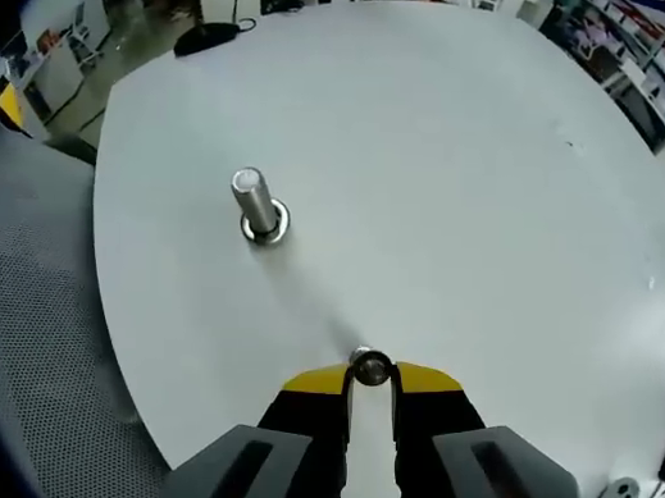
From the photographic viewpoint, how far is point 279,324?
17.8cm

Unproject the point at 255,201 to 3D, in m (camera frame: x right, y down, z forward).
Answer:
(-0.044, -0.026, 0.148)

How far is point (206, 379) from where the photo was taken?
0.162m

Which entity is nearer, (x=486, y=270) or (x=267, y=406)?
(x=267, y=406)

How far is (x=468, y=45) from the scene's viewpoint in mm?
337

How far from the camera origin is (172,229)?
20.1cm

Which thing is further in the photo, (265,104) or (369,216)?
(265,104)

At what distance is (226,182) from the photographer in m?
0.216

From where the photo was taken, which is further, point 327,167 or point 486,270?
point 327,167

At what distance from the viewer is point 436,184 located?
220mm

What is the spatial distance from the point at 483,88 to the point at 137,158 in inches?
17.38

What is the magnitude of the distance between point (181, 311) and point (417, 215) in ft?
0.652

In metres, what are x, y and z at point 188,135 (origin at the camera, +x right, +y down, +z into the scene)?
(-0.153, -0.117, 0.237)

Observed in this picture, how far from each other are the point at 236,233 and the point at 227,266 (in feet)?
0.088

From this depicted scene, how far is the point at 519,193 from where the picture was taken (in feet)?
0.730

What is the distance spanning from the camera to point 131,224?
0.662 ft

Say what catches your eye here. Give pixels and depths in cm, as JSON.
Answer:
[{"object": "wide white tabletop", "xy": [469, 169], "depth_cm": 22.9}, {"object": "washer", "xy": [370, 368], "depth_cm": 11.4}, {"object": "upright threaded stud", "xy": [256, 205], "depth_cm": 15.1}]

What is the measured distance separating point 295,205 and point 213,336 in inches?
4.58
